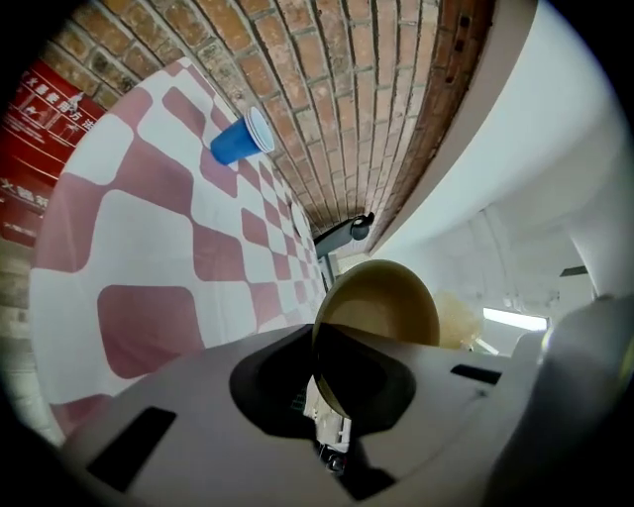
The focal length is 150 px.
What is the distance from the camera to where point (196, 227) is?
14.4 cm

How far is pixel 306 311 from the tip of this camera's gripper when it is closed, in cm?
33.6

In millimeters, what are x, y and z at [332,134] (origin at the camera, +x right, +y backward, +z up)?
(50, -409, 380)

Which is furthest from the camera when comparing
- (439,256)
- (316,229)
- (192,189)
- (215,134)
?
(439,256)

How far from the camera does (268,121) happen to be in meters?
0.319

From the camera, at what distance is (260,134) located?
0.174 m

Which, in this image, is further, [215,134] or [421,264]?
[421,264]

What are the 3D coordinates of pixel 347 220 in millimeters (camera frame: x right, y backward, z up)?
(184, -893, 197)

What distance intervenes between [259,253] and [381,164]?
26.36 inches

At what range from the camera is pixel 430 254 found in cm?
290.5

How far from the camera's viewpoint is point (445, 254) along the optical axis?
8.977ft

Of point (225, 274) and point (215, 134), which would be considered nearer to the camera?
point (225, 274)

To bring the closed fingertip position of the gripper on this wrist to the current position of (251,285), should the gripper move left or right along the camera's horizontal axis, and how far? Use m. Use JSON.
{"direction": "left", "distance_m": 0.109}

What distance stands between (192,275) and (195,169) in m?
0.138

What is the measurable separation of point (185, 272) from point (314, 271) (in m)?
0.560

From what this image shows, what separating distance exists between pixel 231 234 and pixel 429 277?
12.559 ft

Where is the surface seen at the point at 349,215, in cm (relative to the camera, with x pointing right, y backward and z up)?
(24.2, -109.7, 28.0)

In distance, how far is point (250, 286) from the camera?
21.5 cm

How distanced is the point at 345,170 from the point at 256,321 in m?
0.648

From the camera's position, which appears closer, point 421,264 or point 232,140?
point 232,140

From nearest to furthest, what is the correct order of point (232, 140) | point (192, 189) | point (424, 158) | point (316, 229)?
1. point (192, 189)
2. point (232, 140)
3. point (424, 158)
4. point (316, 229)

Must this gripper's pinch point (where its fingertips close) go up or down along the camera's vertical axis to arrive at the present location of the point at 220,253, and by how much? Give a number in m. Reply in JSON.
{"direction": "up", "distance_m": 0.052}

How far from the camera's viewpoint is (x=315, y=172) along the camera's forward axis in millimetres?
576

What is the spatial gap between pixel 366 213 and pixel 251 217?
1.032 m

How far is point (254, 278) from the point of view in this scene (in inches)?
9.10

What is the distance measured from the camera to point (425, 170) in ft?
2.211

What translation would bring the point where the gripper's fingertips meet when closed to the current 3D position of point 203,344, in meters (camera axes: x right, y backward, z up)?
(-0.117, -0.002, -0.035)
